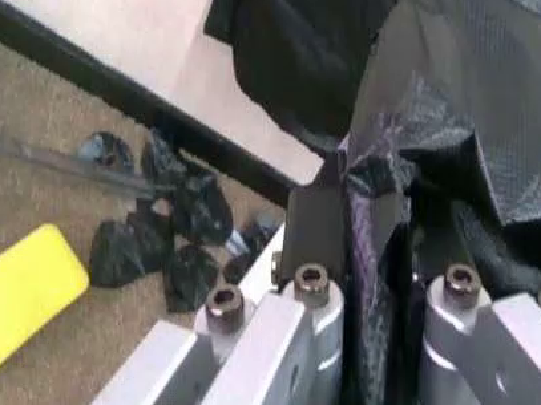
(1) Range to the spot at pixel (193,175) (cm)? Answer in a sentence.
Solution: I'd say 61.8 cm.
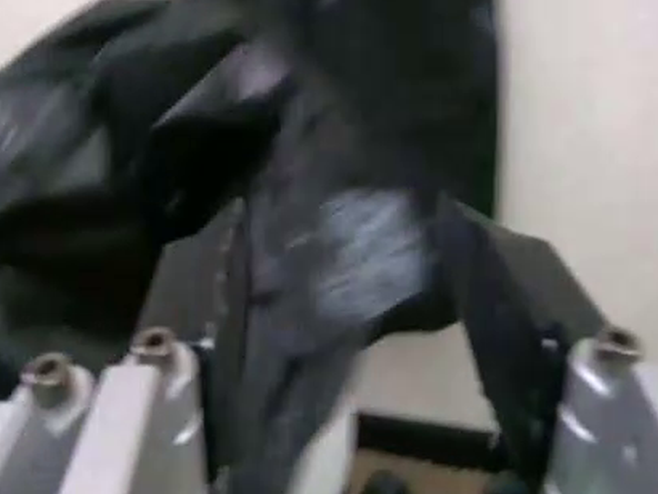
(2) Range to the spot at pixel (464,167) (cm)? Answer in a sentence.
Solution: I'd say 47.3 cm.
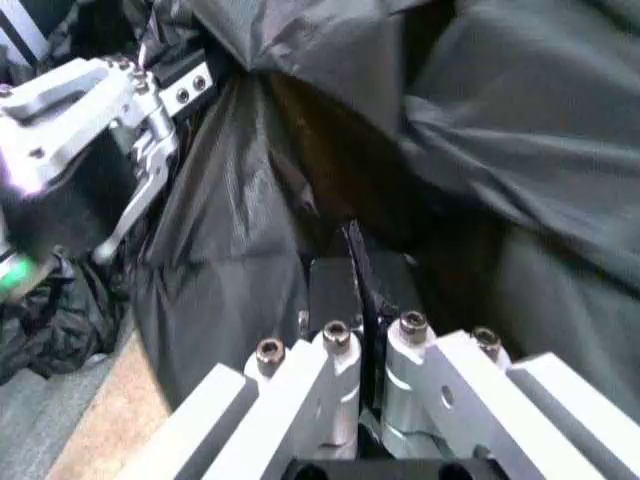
(3) Range to the spot at pixel (66,404) (cm)? Answer in a sentence.
Solution: I'd say 63.5 cm.
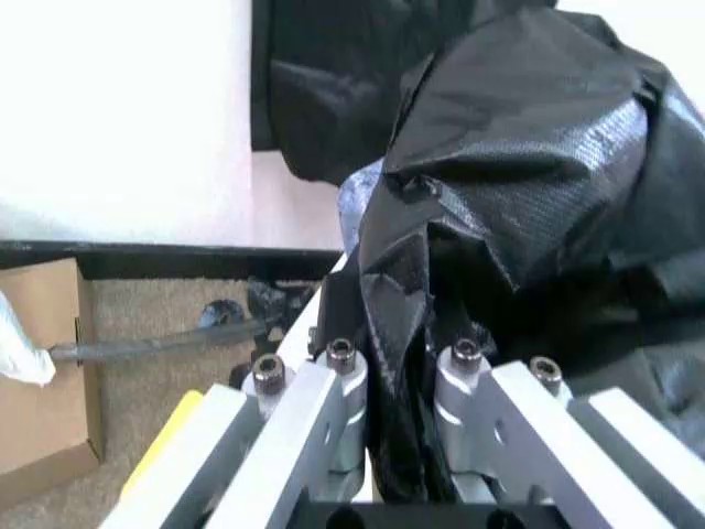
(4) Range to the spot at pixel (141,206) (cm)? Answer in a sentence.
Solution: I'd say 44.7 cm.
